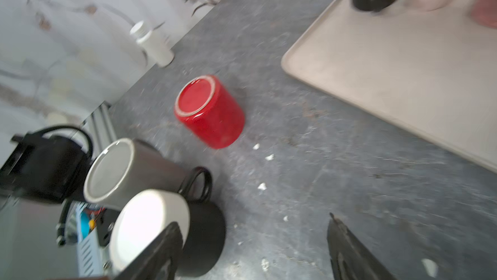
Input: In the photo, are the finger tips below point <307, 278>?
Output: no
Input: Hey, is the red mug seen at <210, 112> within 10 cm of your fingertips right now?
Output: no
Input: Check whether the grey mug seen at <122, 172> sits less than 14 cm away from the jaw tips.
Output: no
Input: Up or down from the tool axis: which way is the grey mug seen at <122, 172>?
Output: down
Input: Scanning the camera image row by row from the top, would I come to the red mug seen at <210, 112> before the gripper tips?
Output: yes
